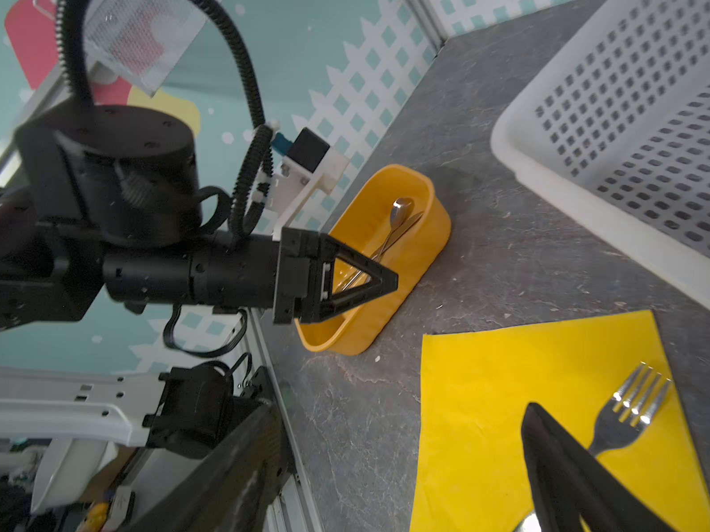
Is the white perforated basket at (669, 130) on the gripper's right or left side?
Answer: Right
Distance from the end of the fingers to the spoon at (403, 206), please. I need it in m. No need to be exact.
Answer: Around 0.38 m
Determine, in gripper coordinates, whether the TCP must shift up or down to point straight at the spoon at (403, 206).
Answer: Down
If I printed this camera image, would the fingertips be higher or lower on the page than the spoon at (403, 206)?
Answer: Lower
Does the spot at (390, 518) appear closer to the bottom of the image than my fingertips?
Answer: Yes
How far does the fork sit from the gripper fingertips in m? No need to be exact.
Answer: Around 0.19 m
